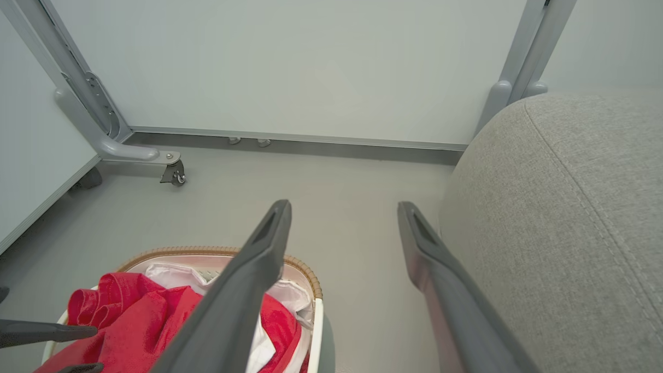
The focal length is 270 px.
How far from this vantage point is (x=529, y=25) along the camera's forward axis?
0.45m

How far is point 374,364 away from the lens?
1.294 feet

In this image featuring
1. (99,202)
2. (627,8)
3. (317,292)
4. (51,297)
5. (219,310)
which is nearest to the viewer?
(219,310)

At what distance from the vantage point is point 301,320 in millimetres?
348

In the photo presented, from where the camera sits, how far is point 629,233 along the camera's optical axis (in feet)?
0.52

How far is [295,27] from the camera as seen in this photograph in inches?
20.11

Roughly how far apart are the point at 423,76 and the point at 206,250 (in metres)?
0.50

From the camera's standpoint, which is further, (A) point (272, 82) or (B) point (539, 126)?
(A) point (272, 82)

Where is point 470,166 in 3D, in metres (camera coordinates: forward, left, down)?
(0.326, -0.171, -0.024)

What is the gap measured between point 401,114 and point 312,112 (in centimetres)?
20.5

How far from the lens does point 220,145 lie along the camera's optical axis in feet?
2.63

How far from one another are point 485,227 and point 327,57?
1.446ft

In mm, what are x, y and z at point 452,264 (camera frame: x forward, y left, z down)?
(76, -34, 22)

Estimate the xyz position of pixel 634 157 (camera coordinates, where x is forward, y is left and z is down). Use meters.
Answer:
(0.188, -0.226, -0.022)

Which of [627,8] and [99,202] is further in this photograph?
[99,202]

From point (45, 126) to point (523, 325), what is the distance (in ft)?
2.77

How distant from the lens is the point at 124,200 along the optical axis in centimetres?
66.4

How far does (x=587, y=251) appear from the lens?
17.0 centimetres

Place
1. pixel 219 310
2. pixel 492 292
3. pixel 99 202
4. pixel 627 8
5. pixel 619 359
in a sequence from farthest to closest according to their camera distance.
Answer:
pixel 99 202 > pixel 627 8 > pixel 492 292 > pixel 619 359 > pixel 219 310

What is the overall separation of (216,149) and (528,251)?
780 mm

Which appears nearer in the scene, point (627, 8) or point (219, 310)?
point (219, 310)

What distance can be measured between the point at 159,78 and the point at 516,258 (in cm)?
76.8

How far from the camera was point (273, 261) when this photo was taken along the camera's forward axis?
0.09m
